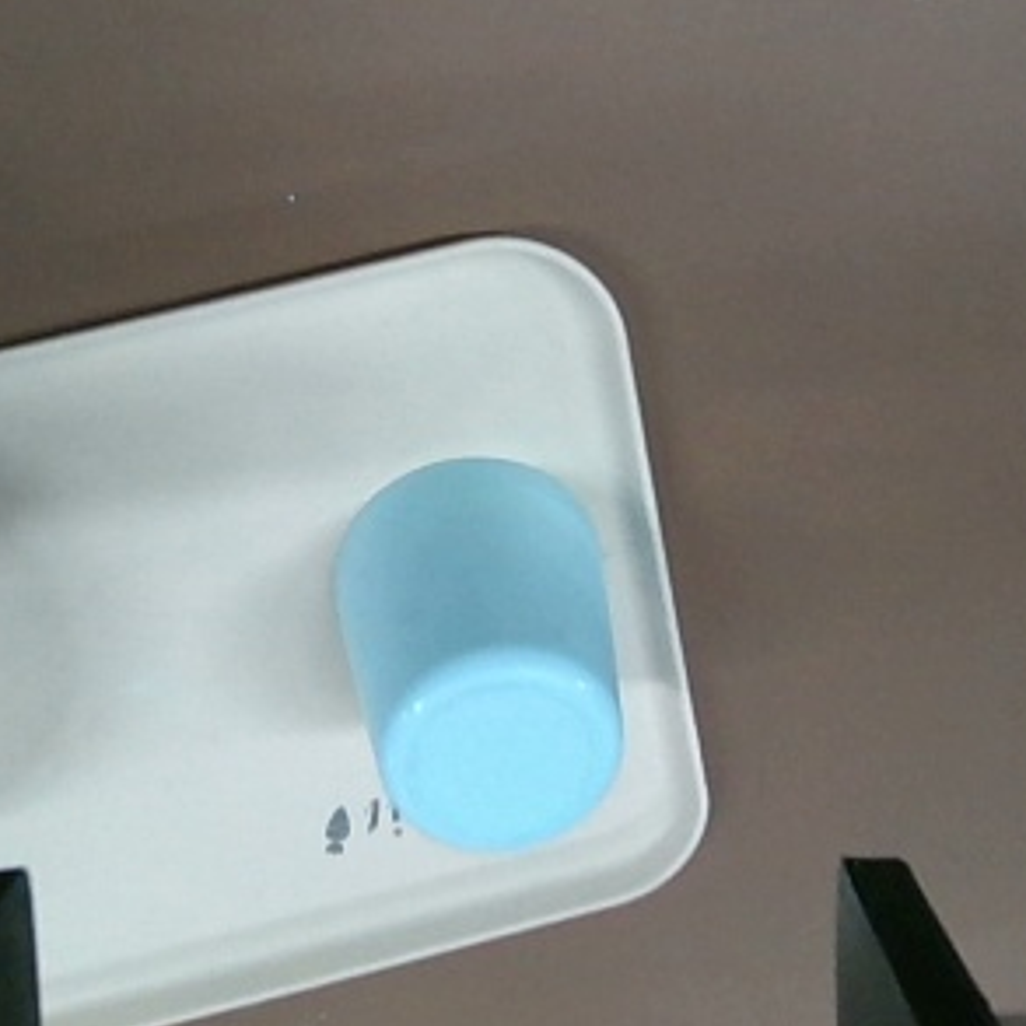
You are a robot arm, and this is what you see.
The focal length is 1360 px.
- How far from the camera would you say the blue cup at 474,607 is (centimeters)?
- 31.6 centimetres
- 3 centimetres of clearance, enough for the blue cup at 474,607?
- No
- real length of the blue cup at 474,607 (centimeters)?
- 10.2 centimetres
